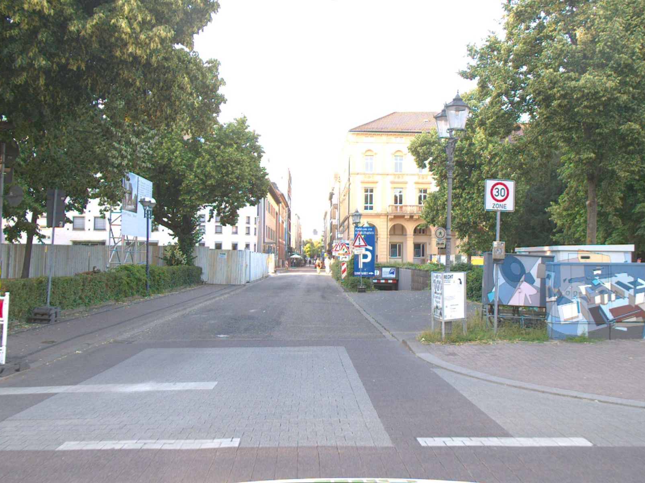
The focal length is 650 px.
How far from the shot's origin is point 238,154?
34948 mm

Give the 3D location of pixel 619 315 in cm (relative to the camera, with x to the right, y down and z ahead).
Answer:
(563, 133, 1226)

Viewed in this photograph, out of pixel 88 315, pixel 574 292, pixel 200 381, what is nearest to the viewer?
pixel 200 381

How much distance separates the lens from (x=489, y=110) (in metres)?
25.0

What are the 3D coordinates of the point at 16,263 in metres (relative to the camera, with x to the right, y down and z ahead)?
(-17.93, 1.20, 38.42)

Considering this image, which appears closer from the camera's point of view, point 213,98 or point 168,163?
point 213,98

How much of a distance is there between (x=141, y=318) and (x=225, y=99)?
608cm

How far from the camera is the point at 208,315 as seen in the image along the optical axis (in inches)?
782

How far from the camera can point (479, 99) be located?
2975 cm

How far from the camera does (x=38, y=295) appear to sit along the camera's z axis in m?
16.1

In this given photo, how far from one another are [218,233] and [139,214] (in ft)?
154

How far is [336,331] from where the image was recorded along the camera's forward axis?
15.4 m

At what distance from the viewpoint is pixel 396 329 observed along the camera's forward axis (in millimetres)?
15294

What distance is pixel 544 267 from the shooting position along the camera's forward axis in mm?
13223

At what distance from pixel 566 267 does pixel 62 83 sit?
33.1 ft

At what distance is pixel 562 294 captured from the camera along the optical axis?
40.1 ft

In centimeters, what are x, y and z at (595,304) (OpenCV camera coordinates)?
(516, 113, 1224)

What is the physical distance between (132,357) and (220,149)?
26.6 metres

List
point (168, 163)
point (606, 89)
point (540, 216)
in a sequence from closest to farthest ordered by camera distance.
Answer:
point (606, 89) < point (168, 163) < point (540, 216)

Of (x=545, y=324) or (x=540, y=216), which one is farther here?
(x=540, y=216)

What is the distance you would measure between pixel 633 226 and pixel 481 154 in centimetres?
1582

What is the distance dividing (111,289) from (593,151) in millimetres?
17365

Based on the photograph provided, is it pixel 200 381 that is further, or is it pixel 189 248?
pixel 189 248
